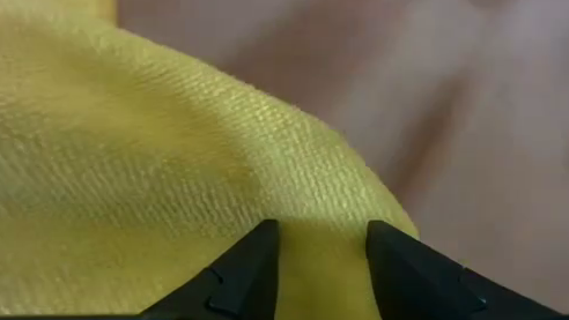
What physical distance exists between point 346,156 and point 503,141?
0.092 meters

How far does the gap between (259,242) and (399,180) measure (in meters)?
0.069

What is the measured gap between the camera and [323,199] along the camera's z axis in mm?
107

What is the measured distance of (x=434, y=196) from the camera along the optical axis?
13.6cm

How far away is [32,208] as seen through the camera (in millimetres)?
98

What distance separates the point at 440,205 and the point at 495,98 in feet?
0.241

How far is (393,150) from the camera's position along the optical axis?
141 mm

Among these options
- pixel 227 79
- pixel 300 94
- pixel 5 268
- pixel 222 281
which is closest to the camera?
pixel 222 281

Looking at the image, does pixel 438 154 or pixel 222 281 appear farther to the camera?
pixel 438 154

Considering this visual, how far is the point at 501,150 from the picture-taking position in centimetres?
15.8

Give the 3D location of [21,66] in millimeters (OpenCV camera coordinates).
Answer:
(-76, -27, 110)

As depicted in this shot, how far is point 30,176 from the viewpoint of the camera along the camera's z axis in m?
0.099

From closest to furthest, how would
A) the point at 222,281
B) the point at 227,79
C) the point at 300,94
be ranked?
the point at 222,281, the point at 227,79, the point at 300,94

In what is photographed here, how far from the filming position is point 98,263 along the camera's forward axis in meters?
0.098

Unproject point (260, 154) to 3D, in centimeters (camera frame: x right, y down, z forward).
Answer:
(-0.7, -0.2, 11.1)

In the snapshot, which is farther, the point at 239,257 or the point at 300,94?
the point at 300,94

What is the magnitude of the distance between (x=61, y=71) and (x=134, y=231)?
0.053 meters

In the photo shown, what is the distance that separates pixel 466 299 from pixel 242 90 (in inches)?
3.29

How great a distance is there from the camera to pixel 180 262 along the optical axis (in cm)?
10.2

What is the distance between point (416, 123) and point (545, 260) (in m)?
0.071

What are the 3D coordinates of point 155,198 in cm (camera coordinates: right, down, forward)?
(-3.5, 1.1, 10.3)

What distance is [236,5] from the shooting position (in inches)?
6.11

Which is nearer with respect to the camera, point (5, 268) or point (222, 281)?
point (222, 281)
